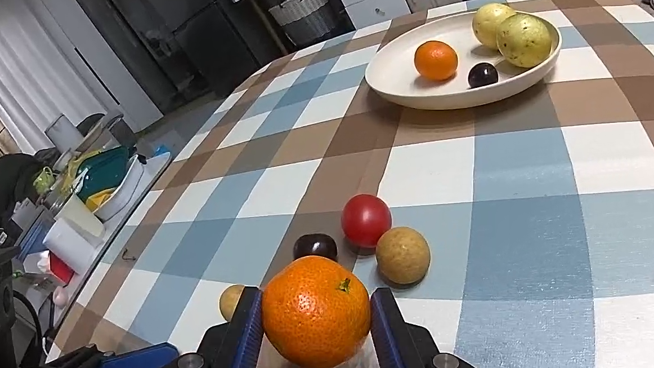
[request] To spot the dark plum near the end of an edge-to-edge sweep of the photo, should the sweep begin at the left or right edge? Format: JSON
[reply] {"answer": "left"}
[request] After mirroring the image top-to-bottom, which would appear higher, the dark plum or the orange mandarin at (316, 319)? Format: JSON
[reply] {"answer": "the orange mandarin"}
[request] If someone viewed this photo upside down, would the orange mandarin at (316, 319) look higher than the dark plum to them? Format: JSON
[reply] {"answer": "yes"}
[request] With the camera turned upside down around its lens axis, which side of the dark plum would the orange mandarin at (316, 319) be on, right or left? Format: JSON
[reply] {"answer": "right"}
